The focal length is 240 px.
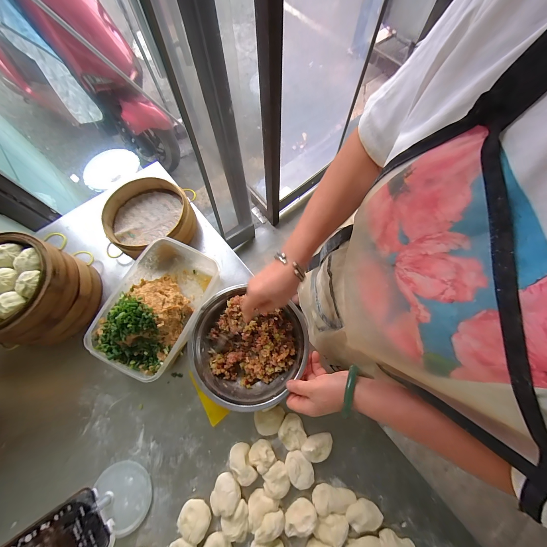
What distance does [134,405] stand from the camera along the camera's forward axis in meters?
0.426

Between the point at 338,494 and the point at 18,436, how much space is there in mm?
550

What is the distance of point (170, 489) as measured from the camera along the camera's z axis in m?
0.388

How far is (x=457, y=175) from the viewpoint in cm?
17.6

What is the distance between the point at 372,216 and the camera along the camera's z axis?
0.254 meters

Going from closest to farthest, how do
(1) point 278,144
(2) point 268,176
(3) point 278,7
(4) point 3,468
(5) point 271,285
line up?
1. (5) point 271,285
2. (4) point 3,468
3. (3) point 278,7
4. (1) point 278,144
5. (2) point 268,176

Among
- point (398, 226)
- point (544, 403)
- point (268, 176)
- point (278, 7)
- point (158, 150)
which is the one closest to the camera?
point (544, 403)

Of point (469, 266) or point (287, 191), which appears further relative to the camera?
point (287, 191)

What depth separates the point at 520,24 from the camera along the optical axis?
0.147 meters

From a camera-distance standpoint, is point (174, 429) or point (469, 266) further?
point (174, 429)

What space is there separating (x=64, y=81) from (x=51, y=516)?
1657mm

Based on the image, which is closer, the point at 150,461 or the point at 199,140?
the point at 150,461

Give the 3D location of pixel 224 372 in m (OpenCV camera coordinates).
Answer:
(-0.087, 0.176, 0.427)

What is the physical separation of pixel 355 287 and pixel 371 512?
351mm

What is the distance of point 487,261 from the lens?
163 millimetres

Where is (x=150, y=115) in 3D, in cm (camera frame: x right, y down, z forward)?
(-67.6, -86.9, 131.4)

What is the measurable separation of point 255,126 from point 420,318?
192.2 cm

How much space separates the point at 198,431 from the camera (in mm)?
414

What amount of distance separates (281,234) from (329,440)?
1076mm

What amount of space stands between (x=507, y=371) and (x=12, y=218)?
2.939 feet

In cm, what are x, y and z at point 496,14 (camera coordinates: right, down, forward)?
(14.5, -16.8, 15.5)

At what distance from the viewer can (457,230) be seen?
0.591ft

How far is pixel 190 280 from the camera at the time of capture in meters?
0.502
